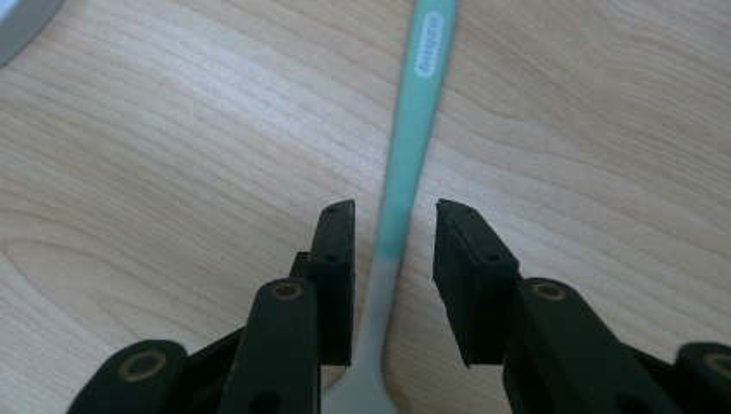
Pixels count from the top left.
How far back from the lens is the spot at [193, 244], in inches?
5 inches or so.
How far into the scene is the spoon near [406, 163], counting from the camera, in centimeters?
About 13 centimeters.
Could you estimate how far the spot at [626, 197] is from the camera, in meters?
About 0.14 meters.
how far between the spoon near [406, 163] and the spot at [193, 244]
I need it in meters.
Close to 0.08 meters.
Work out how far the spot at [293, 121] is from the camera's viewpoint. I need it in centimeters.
14 centimeters.
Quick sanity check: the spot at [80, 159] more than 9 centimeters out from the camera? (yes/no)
Yes
